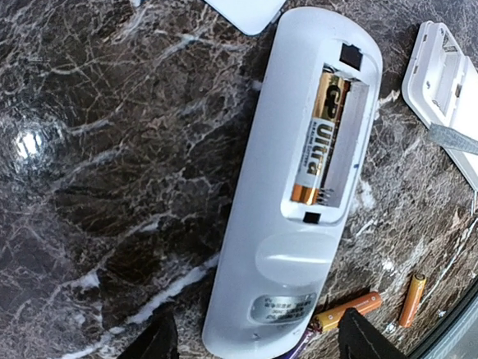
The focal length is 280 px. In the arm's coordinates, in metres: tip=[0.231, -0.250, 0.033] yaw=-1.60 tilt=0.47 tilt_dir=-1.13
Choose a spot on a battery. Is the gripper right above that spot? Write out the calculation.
Battery: at (417, 286)
Spot straight below the gripper: (259, 325)
Gap right in the image ≈ 0.124 m
Gap up in the image ≈ -0.036 m (measured parallel to the ground, though from here the point appears above the landing spot)
Image right, in the arm's axes = (cos(yaw), sin(yaw)) = (cos(-1.60), sin(-1.60)) = (-0.029, -1.000)
Image up, in the arm's axes = (-sin(yaw), cos(yaw)) = (1.000, -0.029)
Move = gap right × image right + gap up × image up = 0.124 × (-0.029, -1.000) + (-0.036) × (1.000, -0.029) = (-0.040, -0.123) m
Goal = tip + move = (0.231, -0.250) + (-0.040, -0.123) = (0.191, -0.373) m
Length of the move = √((-0.040)² + (-0.123)²) = 0.129 m
Lined up (within 0.02 m)? 0.129 ≥ 0.02, so no
